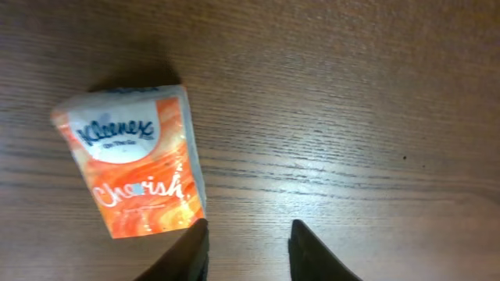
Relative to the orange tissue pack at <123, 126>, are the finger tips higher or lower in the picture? lower
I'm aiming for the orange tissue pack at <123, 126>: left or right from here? left
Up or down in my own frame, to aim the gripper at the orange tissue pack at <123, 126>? up
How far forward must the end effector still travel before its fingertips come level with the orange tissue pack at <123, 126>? 2.1cm
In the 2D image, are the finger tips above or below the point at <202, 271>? above
